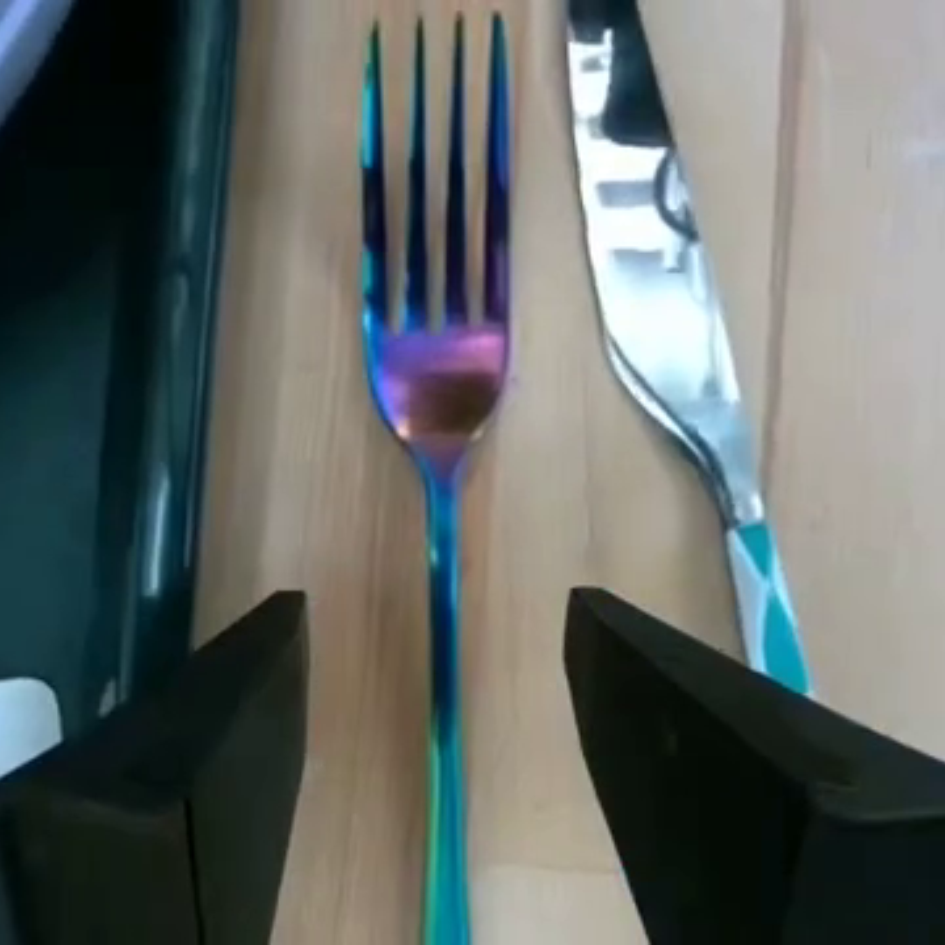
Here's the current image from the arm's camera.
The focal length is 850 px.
Q: If you crop this photo from the top edge downward, is the iridescent fork at (437,368) the last of the two to be cut away, compared with the teal patterned handle at (767,605)?
A) no B) yes
A: A
Q: Is the iridescent fork at (437,368)'s pixel column index in the image lower than the teal patterned handle at (767,605)'s?
A) yes B) no
A: A
